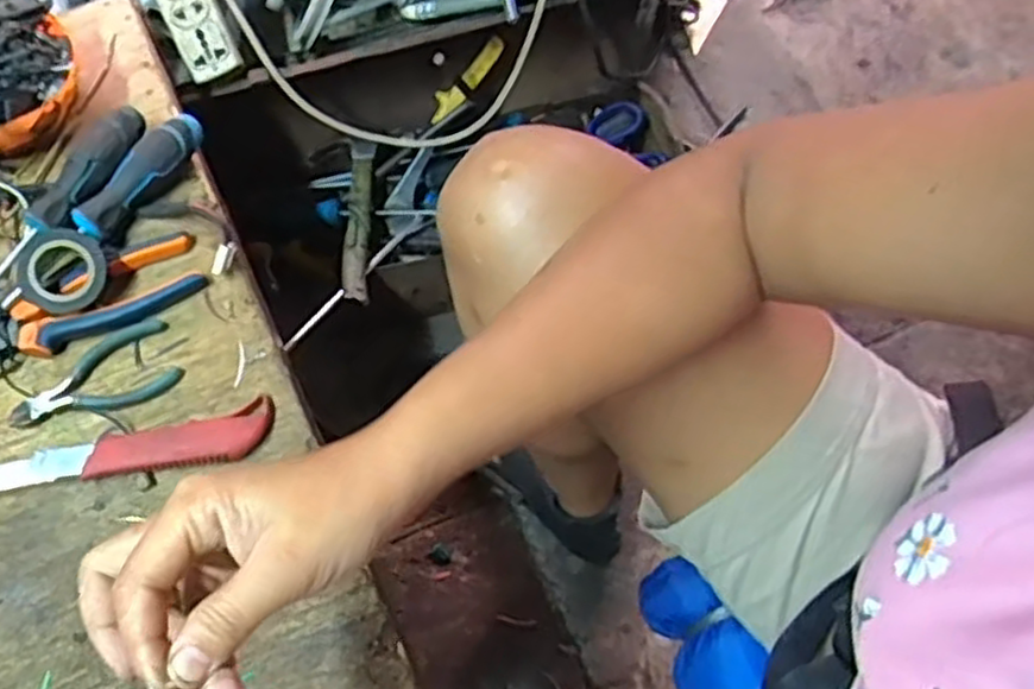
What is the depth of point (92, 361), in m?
0.579
